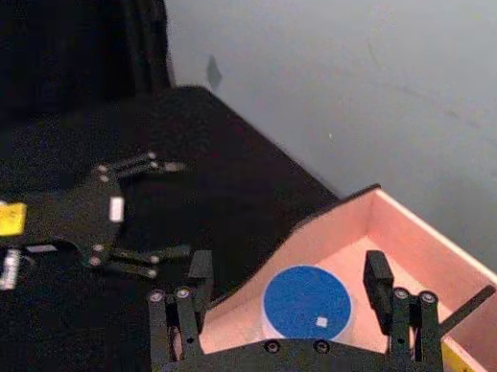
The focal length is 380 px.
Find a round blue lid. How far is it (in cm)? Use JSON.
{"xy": [306, 301], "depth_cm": 22.2}
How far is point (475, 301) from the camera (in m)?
0.23
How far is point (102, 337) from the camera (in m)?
0.34
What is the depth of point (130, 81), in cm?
92.1
